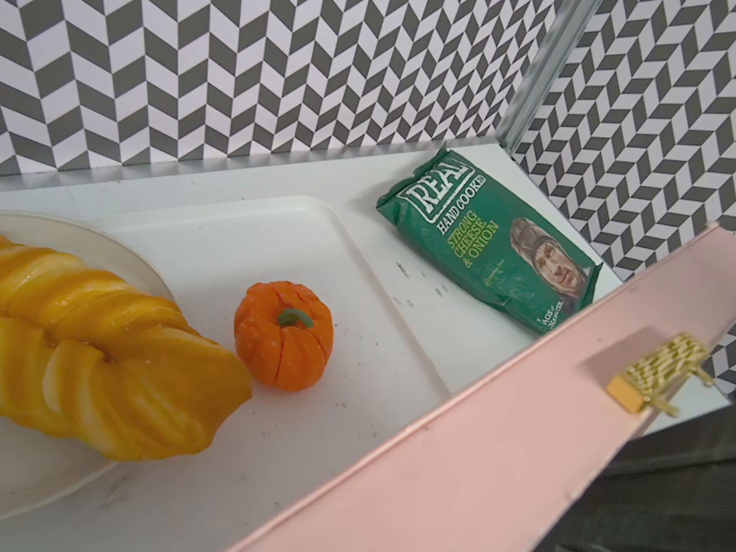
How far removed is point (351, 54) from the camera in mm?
496

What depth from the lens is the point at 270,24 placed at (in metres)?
0.428

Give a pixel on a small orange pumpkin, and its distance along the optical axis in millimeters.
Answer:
[286,336], 308 millimeters

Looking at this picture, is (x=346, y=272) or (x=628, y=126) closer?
(x=346, y=272)

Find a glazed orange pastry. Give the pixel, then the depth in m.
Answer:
(15, 334), 0.236 m

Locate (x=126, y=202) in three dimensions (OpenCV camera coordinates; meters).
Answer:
(-0.209, -0.057, 0.398)

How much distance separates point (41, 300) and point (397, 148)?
482mm

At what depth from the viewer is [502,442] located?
75 mm

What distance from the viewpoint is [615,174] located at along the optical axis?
2.141 feet

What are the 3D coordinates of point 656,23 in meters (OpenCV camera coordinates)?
(0.353, -0.286, 0.584)

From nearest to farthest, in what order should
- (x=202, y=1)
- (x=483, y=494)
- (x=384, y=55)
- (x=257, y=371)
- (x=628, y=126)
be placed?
(x=483, y=494)
(x=257, y=371)
(x=202, y=1)
(x=384, y=55)
(x=628, y=126)

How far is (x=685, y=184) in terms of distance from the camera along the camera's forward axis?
1.909 ft

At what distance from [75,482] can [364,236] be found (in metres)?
0.322

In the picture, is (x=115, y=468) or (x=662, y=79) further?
(x=662, y=79)

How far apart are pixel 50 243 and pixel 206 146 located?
0.608 ft

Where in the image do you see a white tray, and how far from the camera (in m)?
[362, 270], 0.444 m

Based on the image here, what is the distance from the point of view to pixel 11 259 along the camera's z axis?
0.266m

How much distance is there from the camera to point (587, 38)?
0.656 m

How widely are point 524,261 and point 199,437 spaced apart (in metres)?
0.390

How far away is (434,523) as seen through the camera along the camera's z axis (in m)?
0.062
